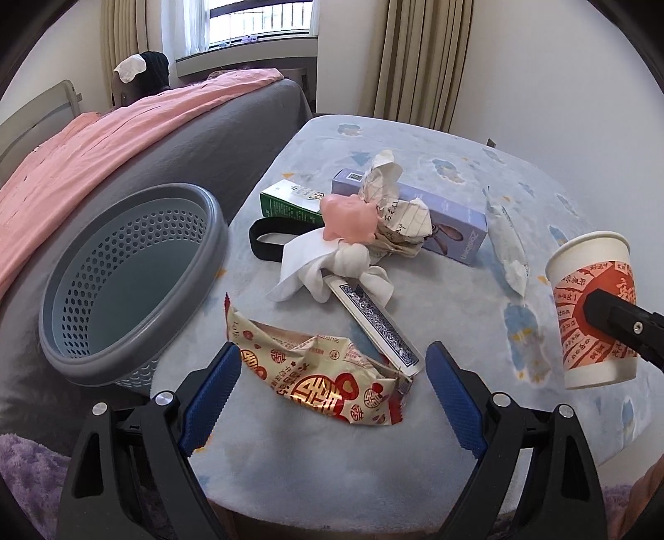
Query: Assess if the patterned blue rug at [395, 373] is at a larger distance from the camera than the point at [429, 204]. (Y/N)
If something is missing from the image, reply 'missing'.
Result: missing
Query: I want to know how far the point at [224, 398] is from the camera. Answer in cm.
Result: 9.1 cm
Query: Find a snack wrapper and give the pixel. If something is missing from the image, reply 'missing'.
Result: [319, 374]
